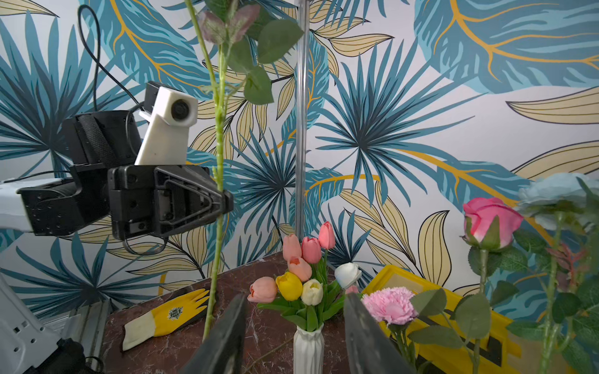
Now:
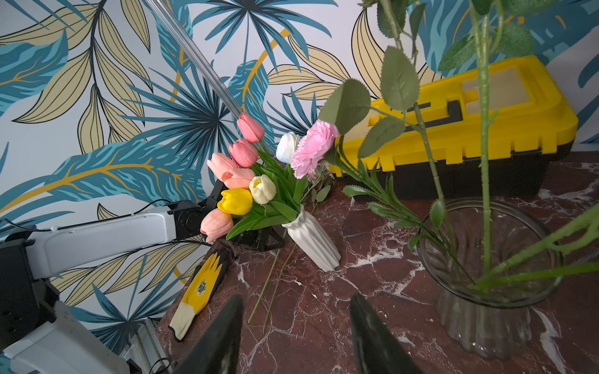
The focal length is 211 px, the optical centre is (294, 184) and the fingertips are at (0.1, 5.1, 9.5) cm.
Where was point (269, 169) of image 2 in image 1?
[322, 276]
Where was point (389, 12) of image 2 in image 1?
[484, 262]
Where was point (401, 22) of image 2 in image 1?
[489, 272]
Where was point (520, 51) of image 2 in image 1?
[580, 369]
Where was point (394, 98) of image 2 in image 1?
[464, 322]
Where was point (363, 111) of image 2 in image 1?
[436, 312]
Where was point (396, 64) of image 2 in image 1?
[480, 306]
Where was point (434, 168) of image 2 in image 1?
out of view
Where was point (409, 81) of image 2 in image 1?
[482, 320]
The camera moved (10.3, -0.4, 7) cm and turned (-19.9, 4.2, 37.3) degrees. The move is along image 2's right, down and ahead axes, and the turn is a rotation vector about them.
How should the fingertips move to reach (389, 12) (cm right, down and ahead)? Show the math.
In image 1: (484, 262)
Lens distortion: small
Corrected for the turn = (484, 262) rotated by (19.9, -4.2, -37.3) degrees = (449, 68)
Parallax in x = 449 − 389 = 60 px
Pixels from centre = 449 − 294 = 155 px
Depth = (focal length × move right − pixels from centre × move ahead) / parallax = (211 × 10.3 − 155 × 7) / 60 = (2173.3 − 1085) / 60 = 1088.3 / 60 = 18.1 cm
Right of the camera ≈ 8.2 cm
Down from the camera ≈ -13.8 cm
From the fingertips = (right, down, depth) − fingertips = (8.2, -13.8, 18.1) − (0.1, 5.1, 9.5) = (8.1, -18.9, 8.6) cm
Between the fingers? no
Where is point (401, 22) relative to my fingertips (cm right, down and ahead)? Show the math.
In image 1: (489, 272)
Lens distortion: small
Corrected for the turn = (489, 272) rotated by (19.9, -4.2, -37.3) degrees = (456, 74)
Parallax in x = 456 − 401 = 55 px
Pixels from centre = 456 − 294 = 162 px
Depth = (focal length × move right − pixels from centre × move ahead) / parallax = (211 × 10.3 − 162 × 7) / 55 = (2173.3 − 1134) / 55 = 1039.3 / 55 = 18.9 cm
Right of the camera ≈ 9.7 cm
Down from the camera ≈ -13.6 cm
From the fingertips = (right, down, depth) − fingertips = (9.7, -13.6, 18.9) − (0.1, 5.1, 9.5) = (9.6, -18.7, 9.4) cm
Between the fingers? no
